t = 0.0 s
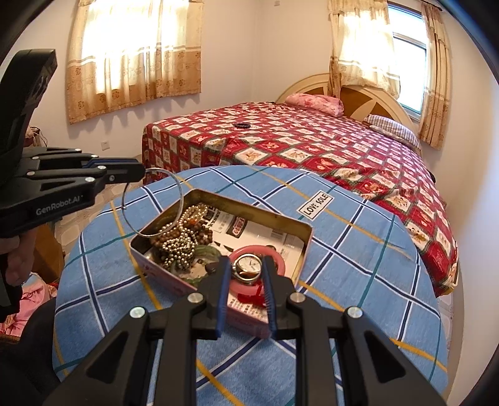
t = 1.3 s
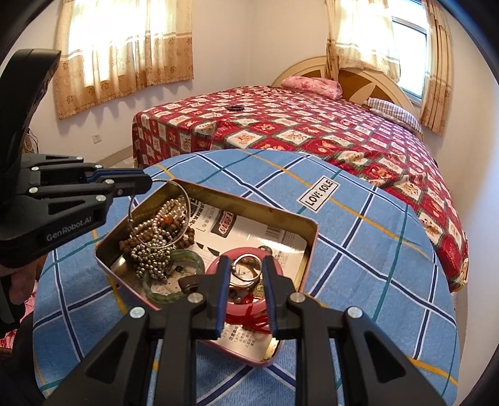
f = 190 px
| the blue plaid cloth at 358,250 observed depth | 211 mm |
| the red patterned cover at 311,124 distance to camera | 604 mm |
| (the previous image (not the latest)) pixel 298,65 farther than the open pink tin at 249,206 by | 1550 mm |
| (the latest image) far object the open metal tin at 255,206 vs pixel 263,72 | Pixel 263,72 |
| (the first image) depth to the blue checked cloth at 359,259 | 247 mm |
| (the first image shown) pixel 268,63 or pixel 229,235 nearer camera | Pixel 229,235 |
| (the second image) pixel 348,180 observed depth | 317 mm |
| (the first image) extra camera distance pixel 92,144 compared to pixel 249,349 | 1171 mm |
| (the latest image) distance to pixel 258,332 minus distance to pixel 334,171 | -190 mm |
